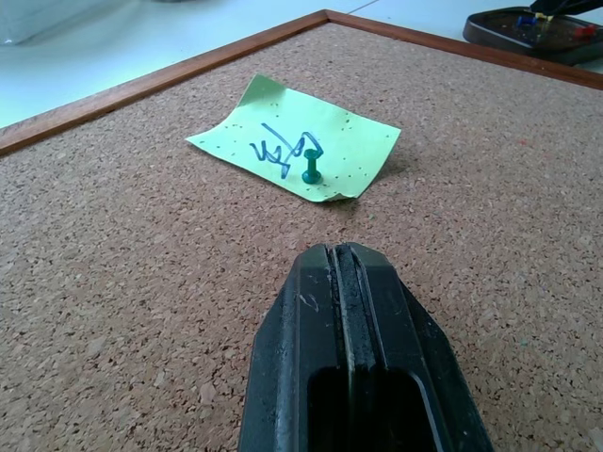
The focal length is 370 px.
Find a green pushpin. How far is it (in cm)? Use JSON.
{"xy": [311, 176], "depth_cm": 14.4}
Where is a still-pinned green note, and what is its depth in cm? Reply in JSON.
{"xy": [277, 121], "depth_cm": 17.4}
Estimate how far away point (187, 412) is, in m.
0.085
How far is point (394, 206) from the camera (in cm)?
13.6
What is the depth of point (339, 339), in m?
0.062
